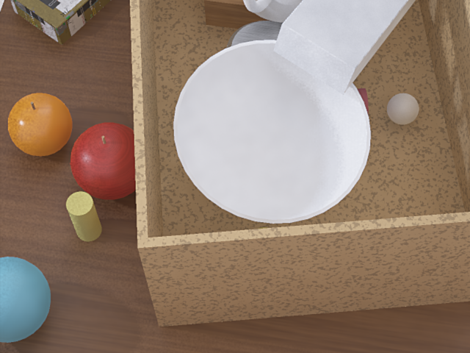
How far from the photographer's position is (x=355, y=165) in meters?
0.784

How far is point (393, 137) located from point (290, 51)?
0.185 meters

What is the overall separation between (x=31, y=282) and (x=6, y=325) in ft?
0.134

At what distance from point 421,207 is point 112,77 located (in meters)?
0.340

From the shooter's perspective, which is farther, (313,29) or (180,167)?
(180,167)

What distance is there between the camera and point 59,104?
89.7cm

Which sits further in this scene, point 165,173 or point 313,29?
point 165,173

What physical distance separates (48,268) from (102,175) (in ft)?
0.337

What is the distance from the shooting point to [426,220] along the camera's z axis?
69.3 centimetres

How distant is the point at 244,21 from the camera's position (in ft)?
3.208

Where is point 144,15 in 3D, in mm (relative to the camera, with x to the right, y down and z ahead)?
(-83, -146, 853)

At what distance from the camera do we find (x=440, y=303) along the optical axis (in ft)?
2.759

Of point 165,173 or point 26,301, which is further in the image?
point 165,173

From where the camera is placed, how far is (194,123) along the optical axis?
2.610ft

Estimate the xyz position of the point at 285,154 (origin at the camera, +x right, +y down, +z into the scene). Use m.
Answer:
(0.043, -0.019, 0.806)

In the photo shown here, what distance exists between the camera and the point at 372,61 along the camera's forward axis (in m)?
0.967

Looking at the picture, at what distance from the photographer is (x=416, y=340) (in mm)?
825
